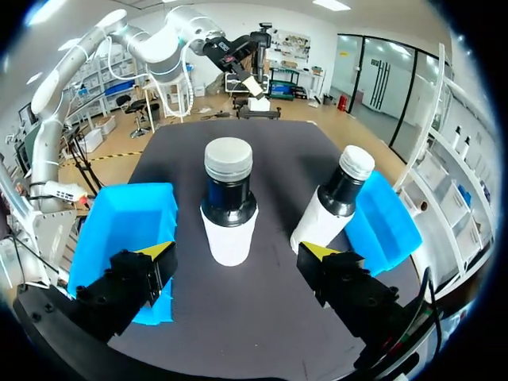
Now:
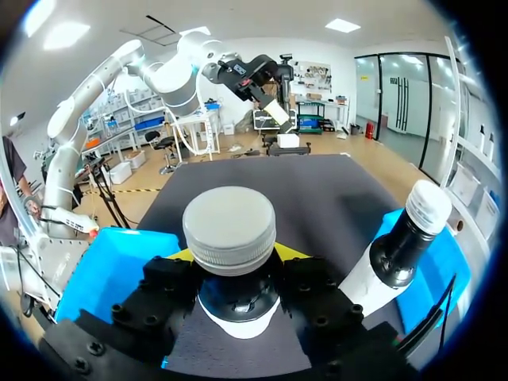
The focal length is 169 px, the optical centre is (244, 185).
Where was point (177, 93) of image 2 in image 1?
[163, 63]
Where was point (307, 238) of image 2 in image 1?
[273, 188]
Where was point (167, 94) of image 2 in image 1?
[154, 63]
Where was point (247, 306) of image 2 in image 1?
[238, 215]
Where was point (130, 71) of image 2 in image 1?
[113, 40]
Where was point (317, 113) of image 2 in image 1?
[290, 80]
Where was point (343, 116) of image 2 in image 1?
[317, 86]
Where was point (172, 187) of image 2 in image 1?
[153, 147]
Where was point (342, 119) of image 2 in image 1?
[315, 88]
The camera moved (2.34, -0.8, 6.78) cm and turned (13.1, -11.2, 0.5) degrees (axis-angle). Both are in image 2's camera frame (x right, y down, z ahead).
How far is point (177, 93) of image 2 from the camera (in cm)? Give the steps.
Same point in image 1: (163, 63)
Lens distortion: too large to triangulate
Estimated depth ≈ 33.9 cm
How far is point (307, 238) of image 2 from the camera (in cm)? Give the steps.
Same point in image 1: (273, 188)
Lens distortion: too large to triangulate
Estimated depth ≈ 28.6 cm
